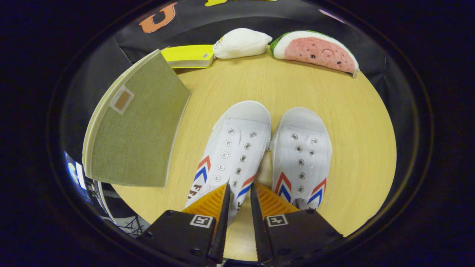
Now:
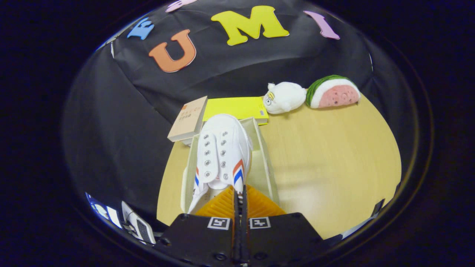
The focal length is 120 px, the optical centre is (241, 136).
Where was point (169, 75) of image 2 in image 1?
[148, 34]
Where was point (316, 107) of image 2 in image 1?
[281, 57]
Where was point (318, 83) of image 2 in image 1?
[289, 32]
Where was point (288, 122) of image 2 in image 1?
[235, 67]
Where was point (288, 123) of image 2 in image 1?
[230, 69]
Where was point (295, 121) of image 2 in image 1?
[241, 68]
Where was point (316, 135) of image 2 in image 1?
[259, 85]
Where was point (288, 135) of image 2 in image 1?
[220, 81]
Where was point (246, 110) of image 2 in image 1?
[189, 55]
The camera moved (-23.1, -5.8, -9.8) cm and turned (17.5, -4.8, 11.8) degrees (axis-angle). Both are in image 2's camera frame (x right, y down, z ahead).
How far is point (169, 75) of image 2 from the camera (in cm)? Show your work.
Match in image 1: (148, 34)
Lens distortion: too large to triangulate
Depth ≈ 55.5 cm
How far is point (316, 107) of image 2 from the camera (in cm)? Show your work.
Match in image 1: (281, 57)
Lens distortion: too large to triangulate
Depth ≈ 43.5 cm
